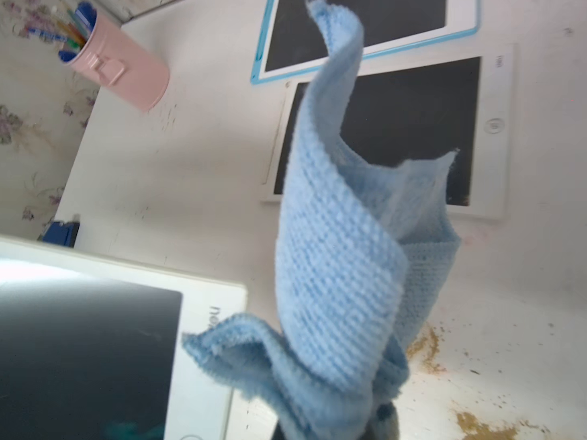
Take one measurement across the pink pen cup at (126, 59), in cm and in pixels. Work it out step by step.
True size ~ 8.1 cm
Opposite edges: (107, 88), (137, 44)
Apparent size = sqrt((137 - 107)**2 + (88 - 44)**2) = 53 px
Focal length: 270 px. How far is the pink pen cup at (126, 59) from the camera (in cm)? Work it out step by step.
Depth = focal length * true size / apparent size = 270 * 8.1 / 53 = 41.3 cm
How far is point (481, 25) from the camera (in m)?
0.267
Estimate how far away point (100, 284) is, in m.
0.130
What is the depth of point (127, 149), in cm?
49.7
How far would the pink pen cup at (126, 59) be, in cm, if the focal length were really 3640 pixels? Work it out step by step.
Depth = focal length * true size / apparent size = 3640 * 8.1 / 53 = 556.3 cm
